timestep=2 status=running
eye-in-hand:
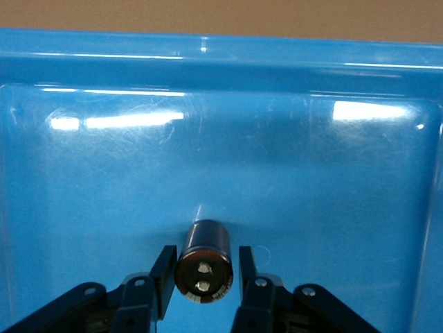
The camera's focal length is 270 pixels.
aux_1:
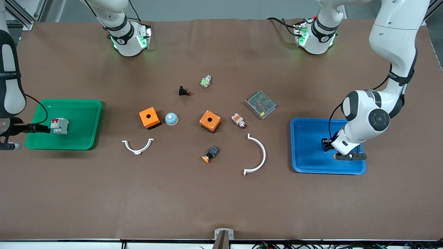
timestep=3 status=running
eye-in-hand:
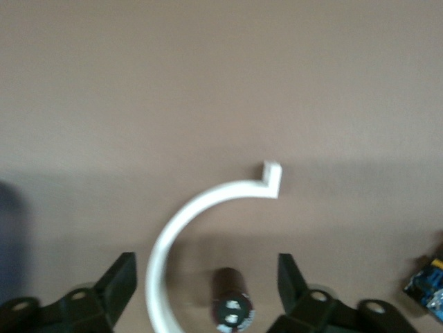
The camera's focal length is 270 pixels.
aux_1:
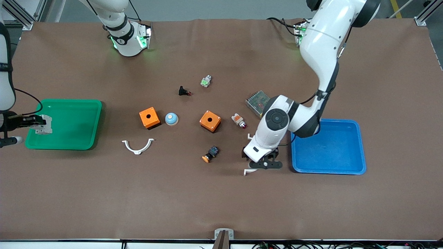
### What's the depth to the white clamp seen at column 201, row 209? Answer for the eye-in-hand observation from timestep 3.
20.7 cm

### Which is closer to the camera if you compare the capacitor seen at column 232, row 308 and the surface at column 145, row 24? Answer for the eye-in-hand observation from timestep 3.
the capacitor seen at column 232, row 308

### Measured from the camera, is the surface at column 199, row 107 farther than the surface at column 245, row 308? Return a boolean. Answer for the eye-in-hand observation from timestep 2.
true

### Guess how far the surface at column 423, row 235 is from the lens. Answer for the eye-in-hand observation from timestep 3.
23.5 cm

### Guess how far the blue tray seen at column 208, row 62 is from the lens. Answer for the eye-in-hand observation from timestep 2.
13.7 cm

